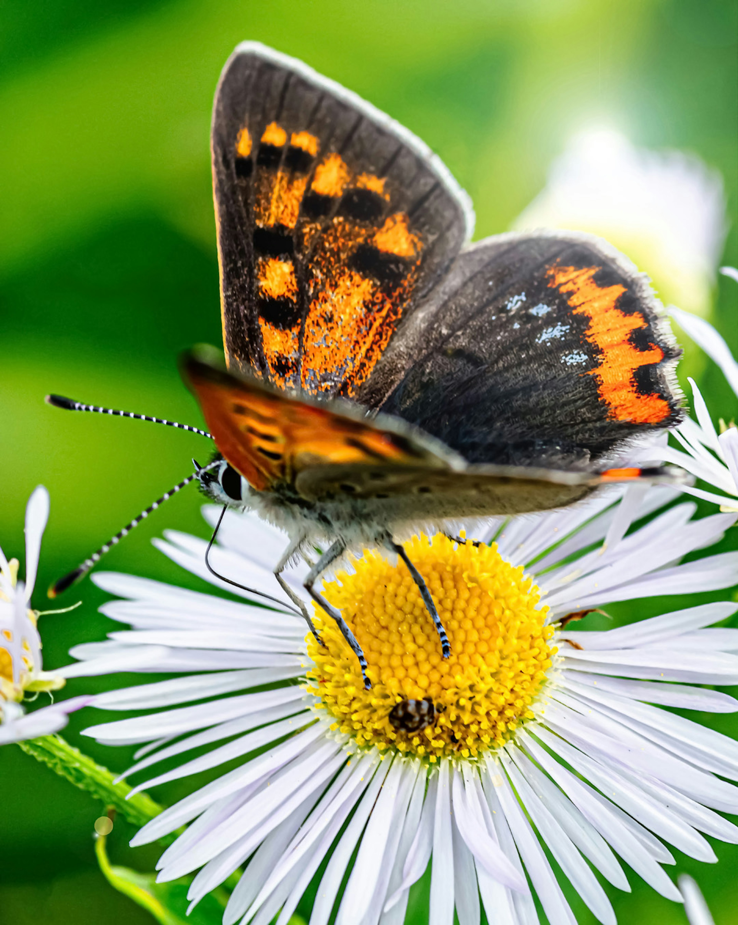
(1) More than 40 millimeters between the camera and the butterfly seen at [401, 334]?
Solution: Yes
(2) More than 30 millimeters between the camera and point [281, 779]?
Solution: Yes
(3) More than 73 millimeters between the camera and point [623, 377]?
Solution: No
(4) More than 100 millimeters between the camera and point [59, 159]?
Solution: No
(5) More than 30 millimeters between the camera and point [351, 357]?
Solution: Yes
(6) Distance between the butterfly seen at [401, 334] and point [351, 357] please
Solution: Best guess: 0.002 meters.
